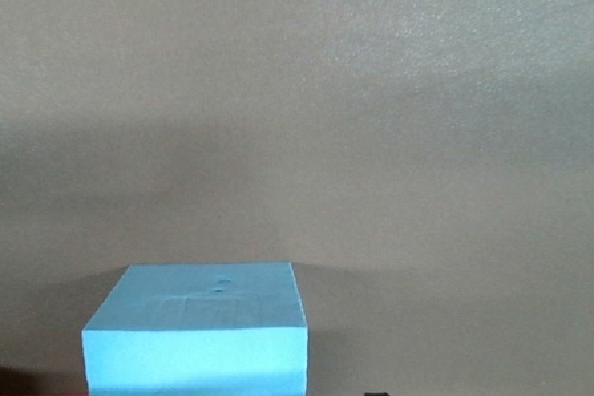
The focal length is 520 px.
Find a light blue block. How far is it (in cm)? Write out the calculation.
Pixel: (197, 347)
Endpoints: (91, 390), (304, 390)
Size in the image = 304 − 91 = 213 px
Actual size ≈ 5.9 cm
Distance = focal length × actual size ÷ size in the image = 520 × 5.9 ÷ 213 = 14.4 cm
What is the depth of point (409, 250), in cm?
19.1
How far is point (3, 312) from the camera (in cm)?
20.1
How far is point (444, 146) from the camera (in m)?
0.183
